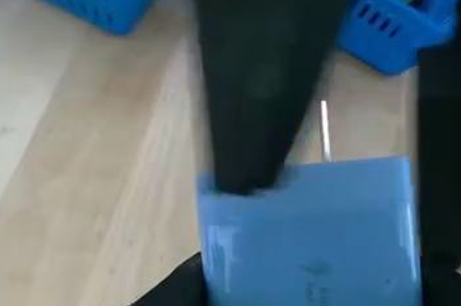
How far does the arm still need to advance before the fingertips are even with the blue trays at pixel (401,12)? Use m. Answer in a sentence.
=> In the gripper's forward direction, the gap from the tips to the blue trays at pixel (401,12) measures 0.141 metres.
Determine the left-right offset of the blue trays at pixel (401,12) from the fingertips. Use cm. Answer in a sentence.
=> The left/right gap between the gripper fingers and the blue trays at pixel (401,12) measures 5.9 centimetres right.
